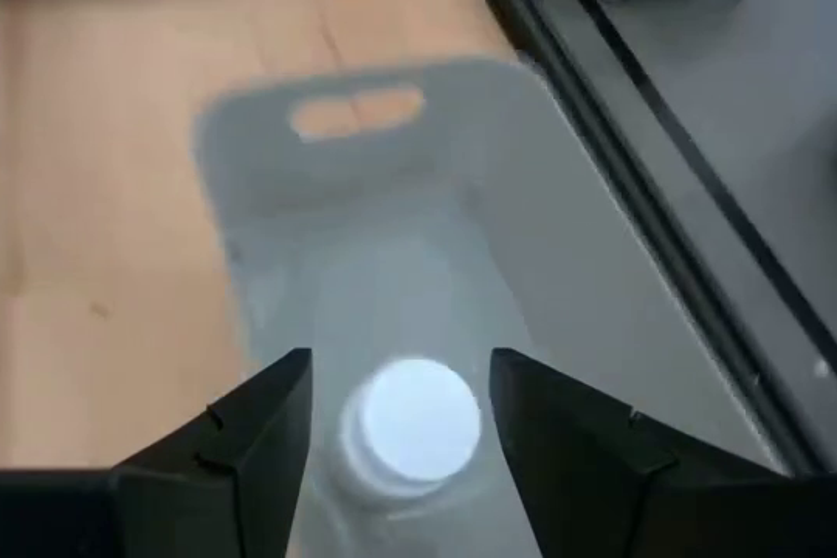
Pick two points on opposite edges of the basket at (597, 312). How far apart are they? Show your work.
Real span ~ 16.2 cm
Edge pixels: (253, 357), (645, 249)
Span in the image = sqrt((645 - 253)**2 + (357 - 249)**2) = 407 px
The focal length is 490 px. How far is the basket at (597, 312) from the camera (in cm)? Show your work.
Depth = focal length * real span / span in the image = 490 * 16.2 / 407 = 19.5 cm
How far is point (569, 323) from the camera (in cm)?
21.9
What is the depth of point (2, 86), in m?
0.280
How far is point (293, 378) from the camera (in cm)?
8.6
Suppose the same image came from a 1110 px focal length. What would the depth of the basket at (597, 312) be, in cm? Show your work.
Depth = focal length * real span / span in the image = 1110 * 16.2 / 407 = 44.2 cm
